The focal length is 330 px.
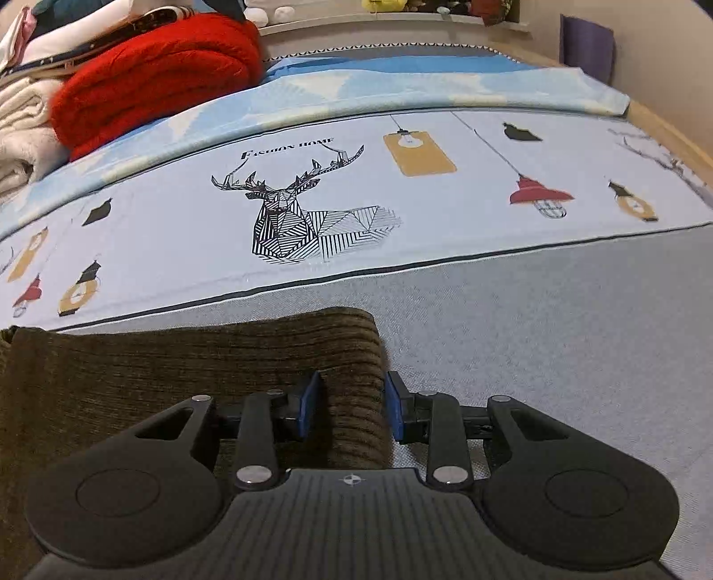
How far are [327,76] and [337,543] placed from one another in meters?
0.780

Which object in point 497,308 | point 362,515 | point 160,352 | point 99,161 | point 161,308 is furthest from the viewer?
point 99,161

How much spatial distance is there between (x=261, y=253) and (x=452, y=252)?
5.98 inches

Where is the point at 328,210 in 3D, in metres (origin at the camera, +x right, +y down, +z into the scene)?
(-0.024, -0.081, 0.295)

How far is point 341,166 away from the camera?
1.151 feet

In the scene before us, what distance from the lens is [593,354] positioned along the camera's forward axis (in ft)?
0.569

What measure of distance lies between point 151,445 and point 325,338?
0.095 meters

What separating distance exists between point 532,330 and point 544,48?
4.409 ft

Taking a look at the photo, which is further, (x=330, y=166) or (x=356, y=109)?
(x=356, y=109)

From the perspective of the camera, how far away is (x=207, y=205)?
1.089 feet

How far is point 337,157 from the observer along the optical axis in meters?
0.368

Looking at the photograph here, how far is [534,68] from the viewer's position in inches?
28.13

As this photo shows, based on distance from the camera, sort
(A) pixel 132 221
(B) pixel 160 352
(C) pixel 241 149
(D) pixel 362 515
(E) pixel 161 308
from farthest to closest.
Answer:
(C) pixel 241 149 > (A) pixel 132 221 > (E) pixel 161 308 > (B) pixel 160 352 > (D) pixel 362 515

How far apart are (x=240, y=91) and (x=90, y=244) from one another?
1.738ft

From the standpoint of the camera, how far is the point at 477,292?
21.7 cm

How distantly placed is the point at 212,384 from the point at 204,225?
0.710 ft

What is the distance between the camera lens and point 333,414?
0.131m

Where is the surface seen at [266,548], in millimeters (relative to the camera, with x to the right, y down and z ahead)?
(-13, 37, 39)

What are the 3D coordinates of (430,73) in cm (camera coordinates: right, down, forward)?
(17.4, -52.0, 62.7)

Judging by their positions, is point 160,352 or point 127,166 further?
point 127,166

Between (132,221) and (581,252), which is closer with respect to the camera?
(581,252)

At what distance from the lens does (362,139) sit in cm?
39.6

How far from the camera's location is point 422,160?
0.346m
